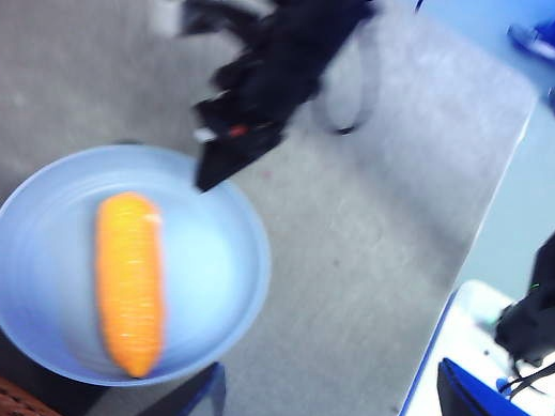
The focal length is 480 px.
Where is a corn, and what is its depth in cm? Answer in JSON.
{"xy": [129, 279], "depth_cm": 40.2}
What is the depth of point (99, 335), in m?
0.404
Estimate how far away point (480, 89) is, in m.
0.785
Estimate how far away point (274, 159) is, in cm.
58.9
